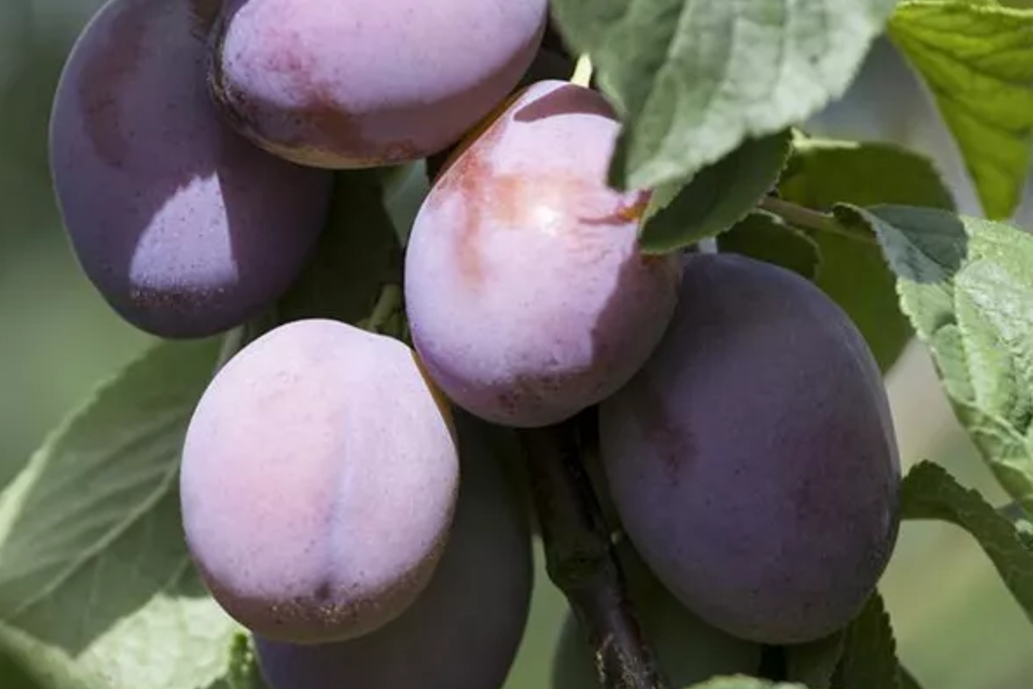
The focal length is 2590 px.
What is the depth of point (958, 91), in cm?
34.9
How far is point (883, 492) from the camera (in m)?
0.308
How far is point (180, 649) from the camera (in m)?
0.376
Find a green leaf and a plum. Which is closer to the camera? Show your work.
Green leaf: at (105, 546), depth ≈ 38.4 cm
Plum: at (757, 453), depth ≈ 30.2 cm
Depths: 30.2 < 38.4
Closer: plum
